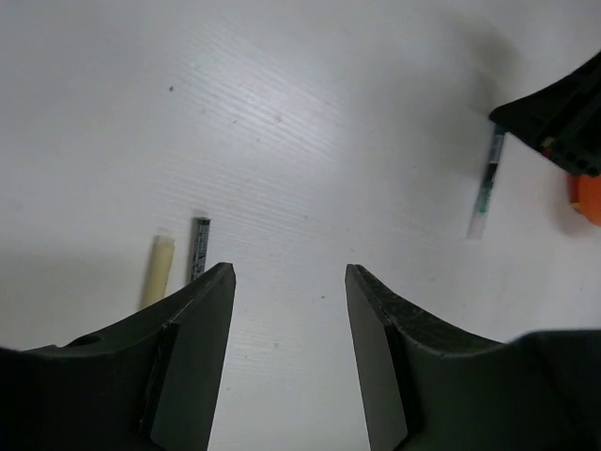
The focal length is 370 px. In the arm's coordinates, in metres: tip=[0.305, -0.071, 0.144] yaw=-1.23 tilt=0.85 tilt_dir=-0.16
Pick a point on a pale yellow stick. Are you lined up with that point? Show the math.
Pale yellow stick: pixel (161, 256)
Where the gripper would land if it went straight down: (208, 227)
Offset right in the image ≈ -0.033 m
Offset up in the image ≈ -0.017 m
Image right, in the arm's axes = (cos(yaw), sin(yaw)) = (cos(-1.23), sin(-1.23)) = (0.334, -0.942)
Image up, in the arm's axes = (-sin(yaw), cos(yaw)) = (0.942, 0.334)
Move = offset right × image right + offset up × image up = -0.033 × (0.334, -0.942) + (-0.017) × (0.942, 0.334) = (-0.027, 0.025) m
Goal = tip + move = (0.305, -0.071) + (-0.027, 0.025) = (0.278, -0.046) m
Length of the move = √((-0.027)² + 0.025²) = 0.037 m
Lined up (within 0.02 m)? 0.037 ≥ 0.02, so no
